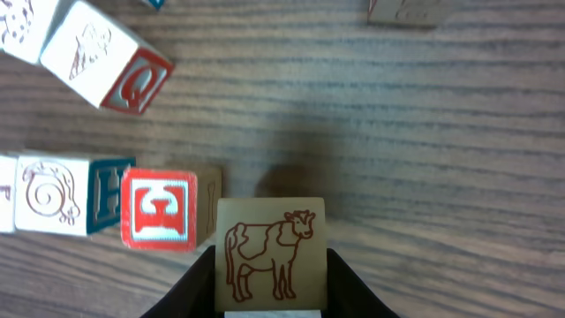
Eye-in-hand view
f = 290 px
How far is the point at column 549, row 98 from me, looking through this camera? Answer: 11.9cm.
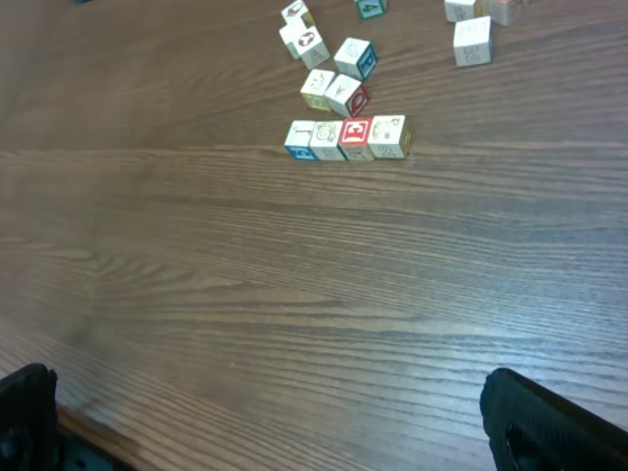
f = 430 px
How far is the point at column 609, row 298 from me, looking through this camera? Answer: 30.8cm.
